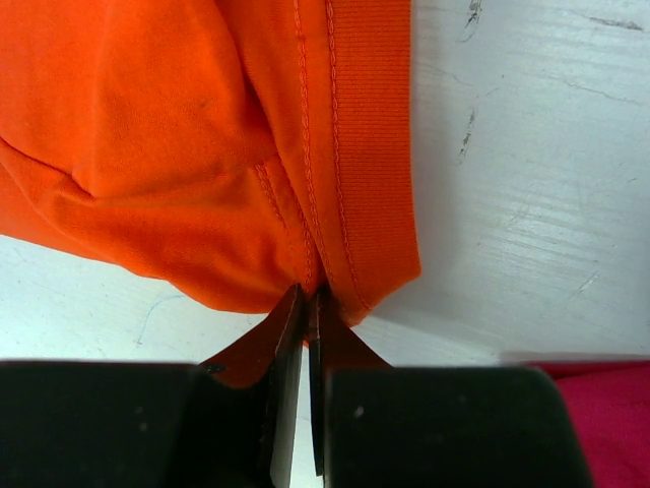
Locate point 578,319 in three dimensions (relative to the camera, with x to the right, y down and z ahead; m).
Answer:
(0.081, 0.022, 0.125)

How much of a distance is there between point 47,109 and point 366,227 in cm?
11.4

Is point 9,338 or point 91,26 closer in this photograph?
point 91,26

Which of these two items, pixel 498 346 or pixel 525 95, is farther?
pixel 498 346

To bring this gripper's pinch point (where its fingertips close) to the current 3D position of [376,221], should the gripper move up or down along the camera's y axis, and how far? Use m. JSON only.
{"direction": "up", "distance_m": 0.025}

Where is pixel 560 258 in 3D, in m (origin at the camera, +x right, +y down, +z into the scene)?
(0.070, 0.003, 0.118)

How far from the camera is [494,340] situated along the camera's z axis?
138 millimetres

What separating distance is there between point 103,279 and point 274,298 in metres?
0.096

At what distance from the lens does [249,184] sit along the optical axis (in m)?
0.127

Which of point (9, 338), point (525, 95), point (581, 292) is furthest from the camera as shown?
point (9, 338)

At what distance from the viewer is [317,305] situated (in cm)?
12.0

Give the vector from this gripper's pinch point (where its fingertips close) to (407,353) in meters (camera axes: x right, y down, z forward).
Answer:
(0.038, 0.023, 0.004)

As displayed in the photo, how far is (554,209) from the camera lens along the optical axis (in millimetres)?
112

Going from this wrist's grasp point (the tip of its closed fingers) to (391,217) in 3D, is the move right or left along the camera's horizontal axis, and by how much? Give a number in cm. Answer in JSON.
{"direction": "right", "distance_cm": 2.6}

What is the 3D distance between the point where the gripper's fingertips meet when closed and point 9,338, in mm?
216

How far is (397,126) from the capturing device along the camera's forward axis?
0.109 meters

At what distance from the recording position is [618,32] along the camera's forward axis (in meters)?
0.089

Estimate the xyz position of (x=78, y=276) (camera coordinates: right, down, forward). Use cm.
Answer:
(-12.1, 1.3, 19.3)

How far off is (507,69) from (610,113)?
27 millimetres

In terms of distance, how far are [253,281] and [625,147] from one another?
0.117 m

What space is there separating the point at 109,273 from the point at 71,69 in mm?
93

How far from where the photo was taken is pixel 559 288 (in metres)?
0.122

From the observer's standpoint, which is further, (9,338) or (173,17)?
(9,338)

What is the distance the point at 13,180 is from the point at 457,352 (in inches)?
7.05

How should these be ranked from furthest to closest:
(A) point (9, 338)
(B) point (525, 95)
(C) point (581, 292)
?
(A) point (9, 338) → (C) point (581, 292) → (B) point (525, 95)

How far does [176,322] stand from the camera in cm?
18.8

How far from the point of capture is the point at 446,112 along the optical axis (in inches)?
4.25
